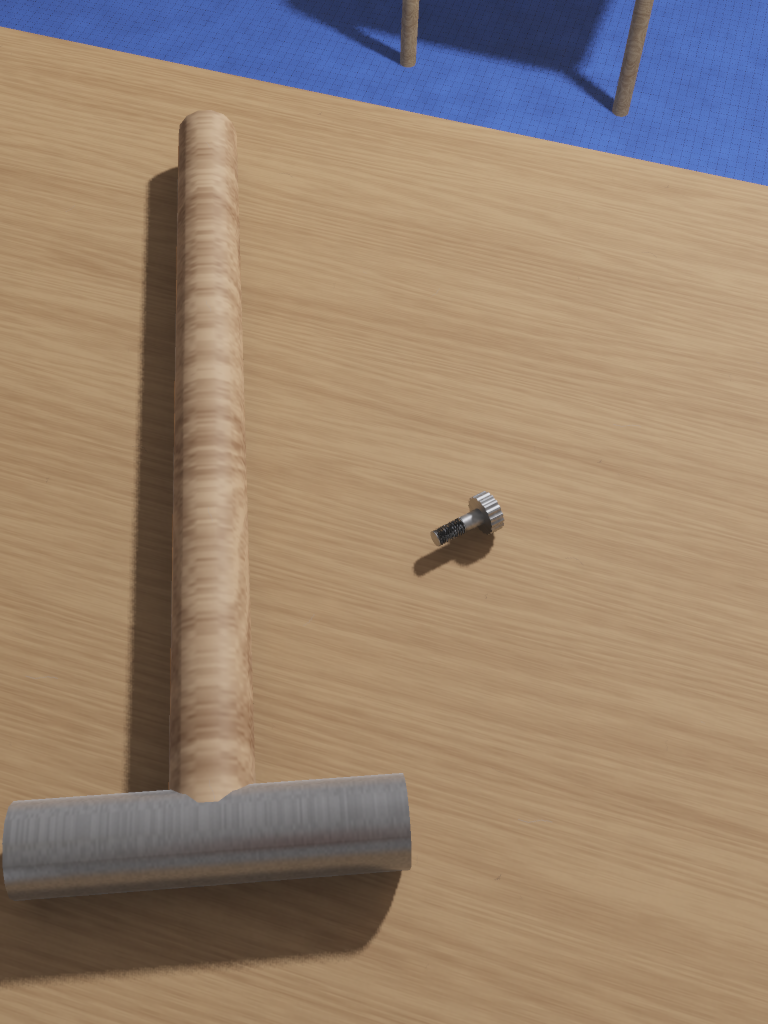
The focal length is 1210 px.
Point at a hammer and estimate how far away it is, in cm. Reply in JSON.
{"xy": [208, 637], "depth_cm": 36.4}
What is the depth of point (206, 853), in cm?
32.8
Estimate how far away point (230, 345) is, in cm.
43.8
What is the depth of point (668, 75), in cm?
211.6
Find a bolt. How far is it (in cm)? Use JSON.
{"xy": [476, 516], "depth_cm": 41.2}
